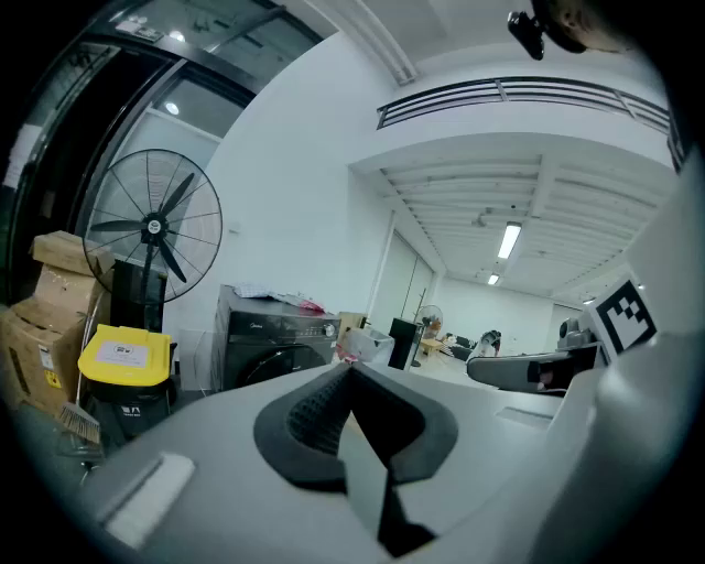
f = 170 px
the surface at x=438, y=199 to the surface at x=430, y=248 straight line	6 ft.
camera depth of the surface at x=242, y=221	3 ft.
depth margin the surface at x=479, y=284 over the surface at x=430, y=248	3 ft.
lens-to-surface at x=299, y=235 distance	5 ft.
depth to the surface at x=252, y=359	2 ft.
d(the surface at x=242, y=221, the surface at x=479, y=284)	21 ft.
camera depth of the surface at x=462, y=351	14 ft.
